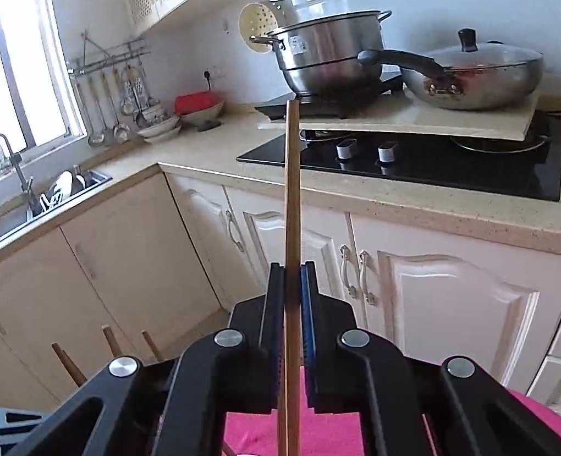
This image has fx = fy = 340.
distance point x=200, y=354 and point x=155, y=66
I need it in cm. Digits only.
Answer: 180.7
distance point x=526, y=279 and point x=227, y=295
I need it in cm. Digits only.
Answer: 112.6
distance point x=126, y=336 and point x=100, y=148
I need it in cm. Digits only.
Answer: 89.6
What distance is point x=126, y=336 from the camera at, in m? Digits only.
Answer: 1.195
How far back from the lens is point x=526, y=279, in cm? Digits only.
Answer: 39.3
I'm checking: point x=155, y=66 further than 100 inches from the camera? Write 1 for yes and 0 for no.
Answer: 0
